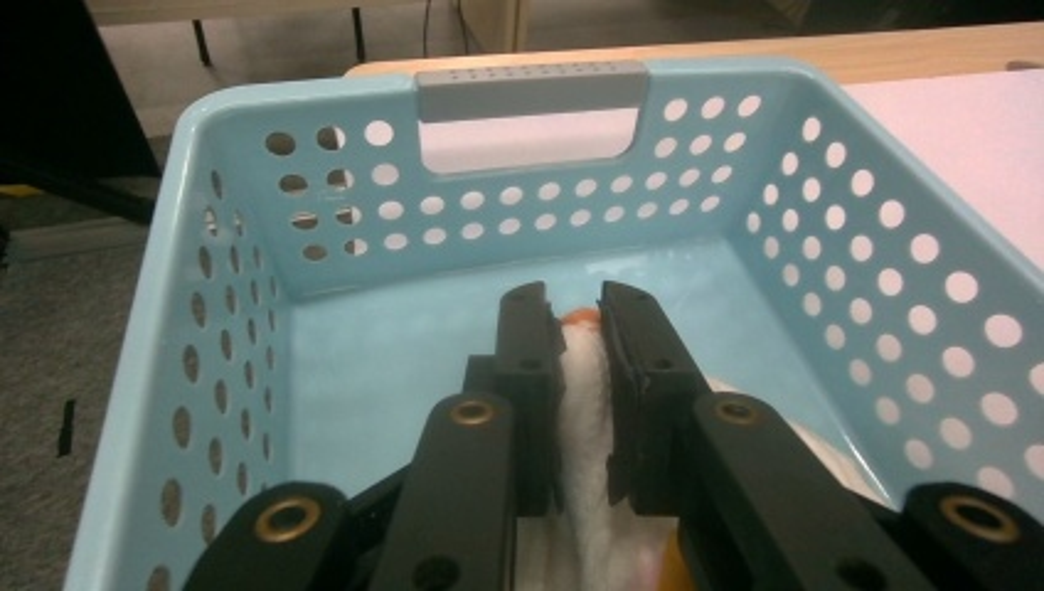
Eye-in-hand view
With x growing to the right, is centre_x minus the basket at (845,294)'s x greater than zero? No
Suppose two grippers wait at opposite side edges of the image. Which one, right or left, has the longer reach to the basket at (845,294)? Left
